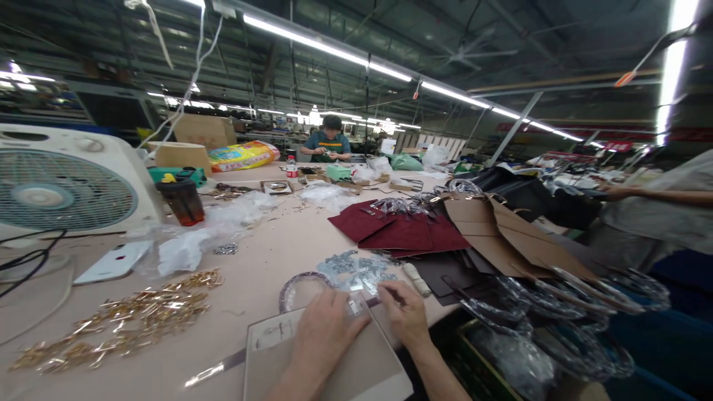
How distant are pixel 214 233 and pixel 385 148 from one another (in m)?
2.38

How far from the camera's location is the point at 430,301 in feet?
1.39

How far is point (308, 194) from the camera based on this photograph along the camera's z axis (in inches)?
35.60

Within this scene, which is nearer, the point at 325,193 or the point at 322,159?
the point at 325,193

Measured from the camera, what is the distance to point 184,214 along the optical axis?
58.1 cm

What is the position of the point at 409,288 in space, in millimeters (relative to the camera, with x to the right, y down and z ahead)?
(95, 233, 341)

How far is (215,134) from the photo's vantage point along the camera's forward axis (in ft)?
5.50

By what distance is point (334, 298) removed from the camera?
1.078 ft

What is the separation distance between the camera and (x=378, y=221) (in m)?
0.66

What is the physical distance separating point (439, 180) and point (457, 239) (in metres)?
1.38

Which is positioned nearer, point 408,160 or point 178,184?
point 178,184

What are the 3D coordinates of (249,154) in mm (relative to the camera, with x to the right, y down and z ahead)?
(-884, -481, 1387)

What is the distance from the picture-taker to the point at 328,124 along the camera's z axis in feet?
6.00

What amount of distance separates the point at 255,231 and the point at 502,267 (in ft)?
2.48

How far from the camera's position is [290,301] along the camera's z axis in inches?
13.99

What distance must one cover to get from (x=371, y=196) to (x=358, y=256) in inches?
22.76

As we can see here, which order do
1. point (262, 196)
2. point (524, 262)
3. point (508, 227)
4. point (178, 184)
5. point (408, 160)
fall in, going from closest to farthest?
point (524, 262) → point (178, 184) → point (508, 227) → point (262, 196) → point (408, 160)

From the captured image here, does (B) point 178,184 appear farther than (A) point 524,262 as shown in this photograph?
Yes

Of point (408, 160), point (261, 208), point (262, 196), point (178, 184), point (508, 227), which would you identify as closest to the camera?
point (178, 184)

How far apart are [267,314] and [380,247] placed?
35.0cm

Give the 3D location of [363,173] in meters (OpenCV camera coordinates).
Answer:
(0.023, -0.258, 1.304)

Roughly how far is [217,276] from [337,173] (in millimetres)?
881

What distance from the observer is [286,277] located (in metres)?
0.44
